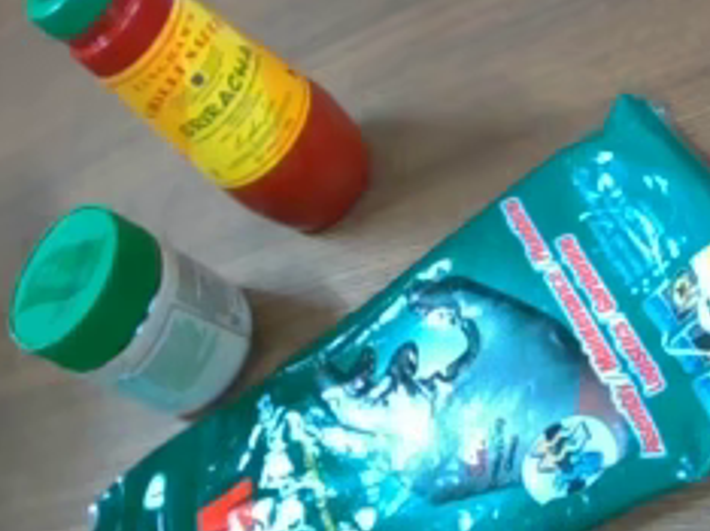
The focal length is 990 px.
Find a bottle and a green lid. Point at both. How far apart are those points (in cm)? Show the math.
Bottle: pixel (265, 131), depth: about 39.1 cm
Green lid: pixel (89, 280), depth: about 38.0 cm
Difference in the image plane: about 8.9 cm
Depth difference = 39.1 - 38.0 = 1.1 cm
Total distance = sqrt(difference in the image plane^2 + depth difference^2) = sqrt(8.9^2 + 1.1^2) = 9.0 cm
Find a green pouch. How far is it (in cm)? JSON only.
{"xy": [587, 350], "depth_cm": 32.1}
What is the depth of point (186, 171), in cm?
52.8
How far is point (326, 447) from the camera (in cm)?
36.7
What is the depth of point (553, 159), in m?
0.362
